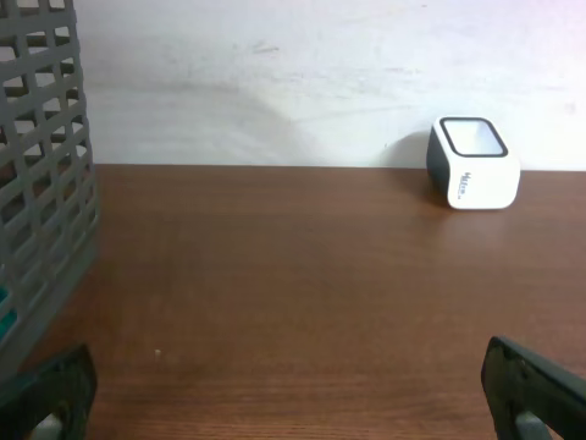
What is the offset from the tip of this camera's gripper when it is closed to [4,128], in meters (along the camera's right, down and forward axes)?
(-0.167, -0.087, 0.133)

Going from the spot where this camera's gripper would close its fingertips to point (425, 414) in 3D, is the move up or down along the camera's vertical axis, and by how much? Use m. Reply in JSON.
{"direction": "down", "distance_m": 0.098}

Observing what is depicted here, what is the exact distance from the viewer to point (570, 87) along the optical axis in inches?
22.52

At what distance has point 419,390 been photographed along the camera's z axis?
0.283 m

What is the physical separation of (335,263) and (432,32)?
1.164ft

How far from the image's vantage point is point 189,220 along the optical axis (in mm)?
485

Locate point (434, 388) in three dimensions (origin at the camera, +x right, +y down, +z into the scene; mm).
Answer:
(102, 122, 286)

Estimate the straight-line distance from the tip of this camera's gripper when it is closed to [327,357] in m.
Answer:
0.227

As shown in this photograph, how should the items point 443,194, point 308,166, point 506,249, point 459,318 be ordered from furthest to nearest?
point 308,166 → point 443,194 → point 506,249 → point 459,318

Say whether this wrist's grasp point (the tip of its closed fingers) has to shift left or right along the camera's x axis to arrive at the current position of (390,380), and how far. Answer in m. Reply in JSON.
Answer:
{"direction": "right", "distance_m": 0.073}

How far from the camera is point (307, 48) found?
0.550 meters

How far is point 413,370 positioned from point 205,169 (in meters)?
0.438

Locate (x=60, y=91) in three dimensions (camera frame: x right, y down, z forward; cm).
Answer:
(-16.8, -9.3, 28.4)

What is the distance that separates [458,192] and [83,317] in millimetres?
437

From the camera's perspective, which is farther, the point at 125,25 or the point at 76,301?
the point at 125,25

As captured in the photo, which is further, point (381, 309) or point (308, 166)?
point (308, 166)

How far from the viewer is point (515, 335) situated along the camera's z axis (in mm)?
330

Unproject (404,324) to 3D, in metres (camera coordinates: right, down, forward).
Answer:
(0.096, 0.089, 0.339)

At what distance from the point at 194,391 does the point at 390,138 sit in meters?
0.472

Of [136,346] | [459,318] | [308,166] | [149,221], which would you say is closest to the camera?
[136,346]

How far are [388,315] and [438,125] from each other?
0.310 metres

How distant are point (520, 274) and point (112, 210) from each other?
47.7 cm

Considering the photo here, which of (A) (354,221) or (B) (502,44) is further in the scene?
(B) (502,44)

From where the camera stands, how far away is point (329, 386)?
0.935ft

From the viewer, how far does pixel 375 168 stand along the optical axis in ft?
2.073

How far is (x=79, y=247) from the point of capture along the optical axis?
36.2 centimetres

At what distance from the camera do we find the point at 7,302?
0.254 meters
